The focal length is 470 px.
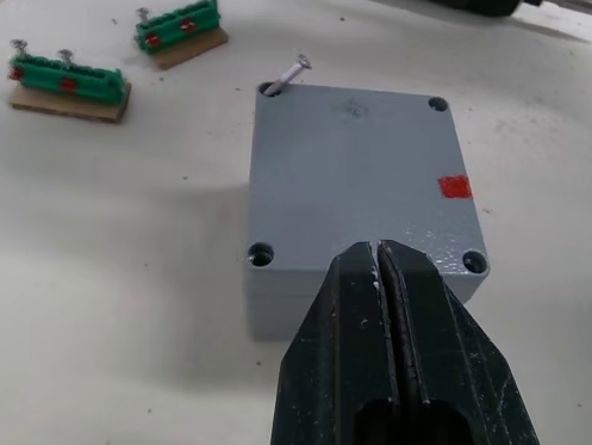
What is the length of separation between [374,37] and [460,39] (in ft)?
0.189

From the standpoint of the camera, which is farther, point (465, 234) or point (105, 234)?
point (105, 234)

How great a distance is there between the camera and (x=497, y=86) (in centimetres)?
27.2

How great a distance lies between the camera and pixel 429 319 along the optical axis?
6.7 centimetres

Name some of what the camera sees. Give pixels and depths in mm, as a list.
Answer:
- lid (360, 166): 155 mm

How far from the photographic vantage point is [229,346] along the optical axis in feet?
0.574

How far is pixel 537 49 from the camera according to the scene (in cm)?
29.5

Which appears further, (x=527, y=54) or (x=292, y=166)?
(x=527, y=54)

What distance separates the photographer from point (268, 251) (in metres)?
0.137

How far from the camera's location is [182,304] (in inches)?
7.18

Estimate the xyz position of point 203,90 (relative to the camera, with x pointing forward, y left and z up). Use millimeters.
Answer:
(249, 48, 69)

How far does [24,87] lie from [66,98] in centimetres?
2.1

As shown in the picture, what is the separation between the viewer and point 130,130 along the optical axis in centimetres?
22.9

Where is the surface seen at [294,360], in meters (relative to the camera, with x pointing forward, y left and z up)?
(0.066, 0.000, -0.019)

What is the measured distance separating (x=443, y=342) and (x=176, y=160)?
0.594 feet

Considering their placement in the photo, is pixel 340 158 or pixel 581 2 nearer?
pixel 340 158

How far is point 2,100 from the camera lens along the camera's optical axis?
23.2cm

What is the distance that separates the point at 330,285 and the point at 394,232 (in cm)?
7.0
